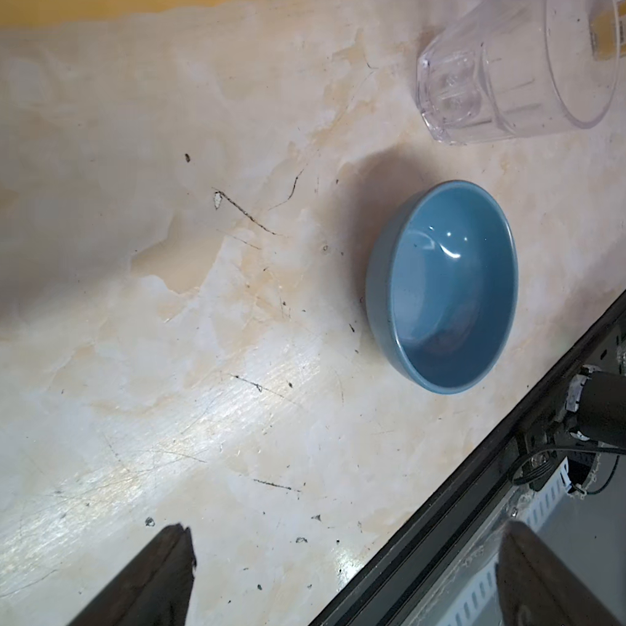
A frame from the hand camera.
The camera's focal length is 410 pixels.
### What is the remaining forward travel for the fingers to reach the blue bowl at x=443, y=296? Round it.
roughly 20 cm

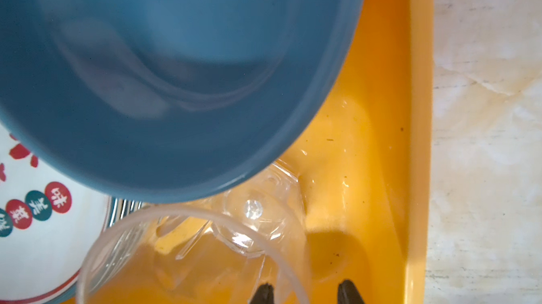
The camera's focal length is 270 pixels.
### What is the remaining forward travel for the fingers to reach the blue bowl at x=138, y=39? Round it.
roughly 4 cm

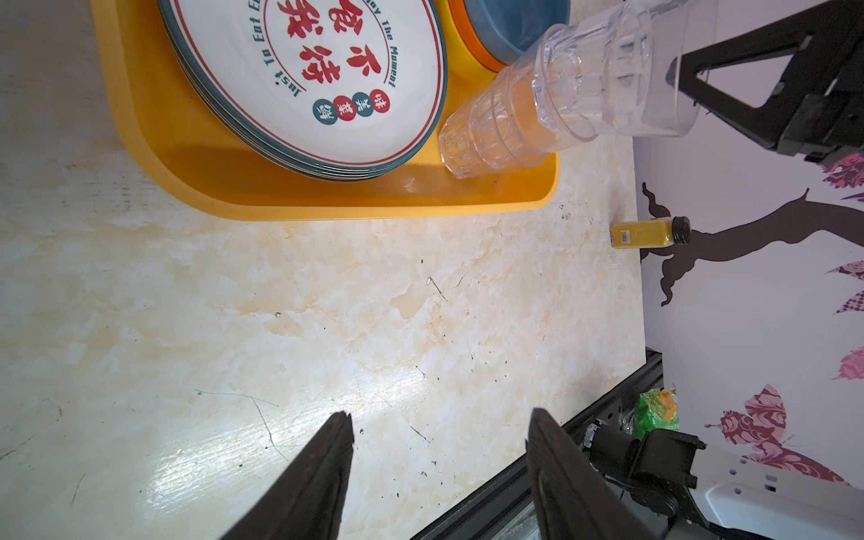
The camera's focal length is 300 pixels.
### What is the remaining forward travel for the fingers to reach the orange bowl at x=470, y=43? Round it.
roughly 26 cm

